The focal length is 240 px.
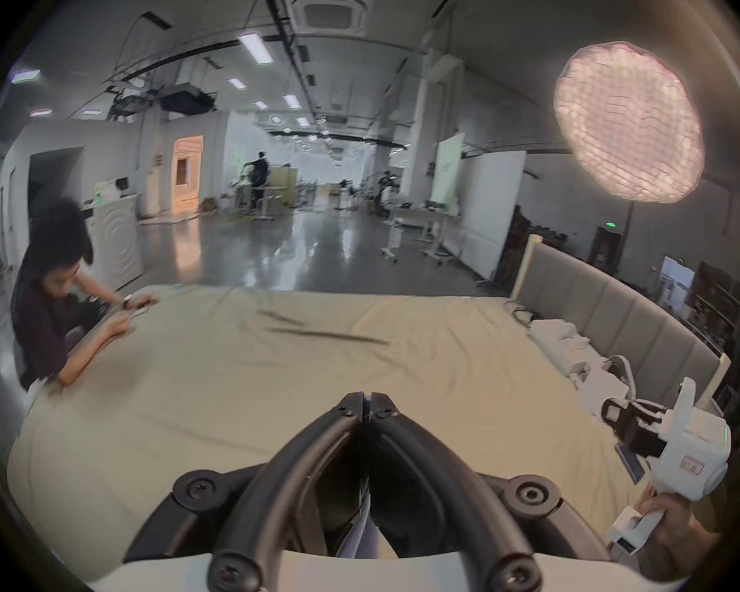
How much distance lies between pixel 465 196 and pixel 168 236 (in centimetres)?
539.3

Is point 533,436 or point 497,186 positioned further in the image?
point 497,186

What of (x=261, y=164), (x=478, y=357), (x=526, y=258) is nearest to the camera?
(x=478, y=357)

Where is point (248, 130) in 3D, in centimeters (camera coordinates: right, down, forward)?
(-368.1, -496.3, 540.5)

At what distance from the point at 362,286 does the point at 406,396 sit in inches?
73.17

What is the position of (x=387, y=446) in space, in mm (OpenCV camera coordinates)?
(6, 54, 74)

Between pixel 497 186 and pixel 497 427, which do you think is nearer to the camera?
pixel 497 427

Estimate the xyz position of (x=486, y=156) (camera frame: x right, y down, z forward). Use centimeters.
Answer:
(174.2, -209.0, 287.6)

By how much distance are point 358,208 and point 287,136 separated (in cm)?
305.5

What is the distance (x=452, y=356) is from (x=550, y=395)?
352 mm

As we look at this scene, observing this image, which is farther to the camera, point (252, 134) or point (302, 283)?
point (252, 134)

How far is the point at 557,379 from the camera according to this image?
0.614m

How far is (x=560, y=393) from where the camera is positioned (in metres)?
0.554

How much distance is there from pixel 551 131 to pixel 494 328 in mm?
6953

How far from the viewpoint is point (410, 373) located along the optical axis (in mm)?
617

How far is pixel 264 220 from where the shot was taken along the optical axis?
487.5cm

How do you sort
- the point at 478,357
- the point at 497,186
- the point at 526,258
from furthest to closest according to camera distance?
the point at 497,186 > the point at 526,258 > the point at 478,357

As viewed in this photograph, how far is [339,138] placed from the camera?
18.742ft

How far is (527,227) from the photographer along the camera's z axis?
357.6cm

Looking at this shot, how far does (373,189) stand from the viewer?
6.291 meters

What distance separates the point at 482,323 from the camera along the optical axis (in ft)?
3.015

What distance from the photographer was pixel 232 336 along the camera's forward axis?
635 mm

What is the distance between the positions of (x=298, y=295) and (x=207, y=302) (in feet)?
1.209
